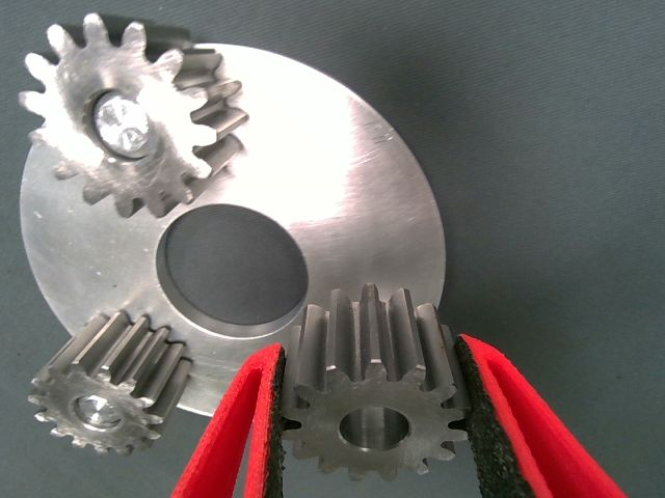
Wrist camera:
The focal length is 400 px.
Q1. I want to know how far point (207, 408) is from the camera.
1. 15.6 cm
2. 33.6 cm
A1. 1

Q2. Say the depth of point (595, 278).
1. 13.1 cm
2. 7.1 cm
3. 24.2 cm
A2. 1

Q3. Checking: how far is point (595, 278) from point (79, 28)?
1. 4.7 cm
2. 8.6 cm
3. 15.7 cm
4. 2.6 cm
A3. 3

